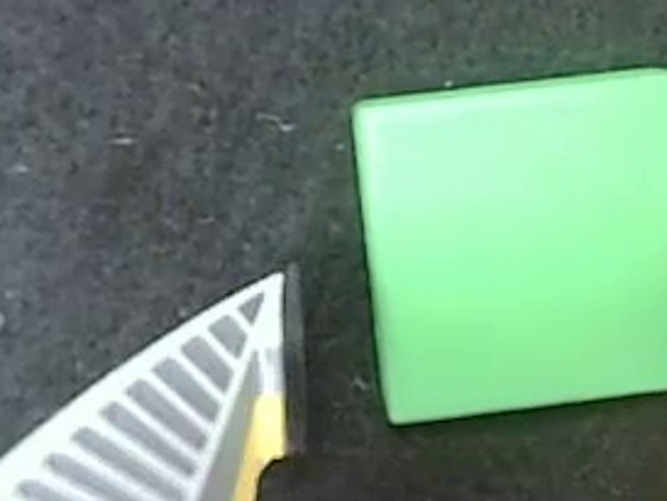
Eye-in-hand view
Prompt: Check the photo: how much farther is the point at (37, 91) than the point at (233, 375), in centimeters? Reply in plain English.
Response: 2.1 centimetres.

Prompt: The green square at (528, 243) closer than 26 centimetres to the lens?
Response: Yes.

Prompt: How much distance separates the camera from the point at (414, 426), in centimeters? Reply in plain English.
Response: About 14.1 centimetres.

Prompt: What's the depth to the point at (328, 487), in centimeters? Reply in plain English.
Response: Around 14.2 centimetres.

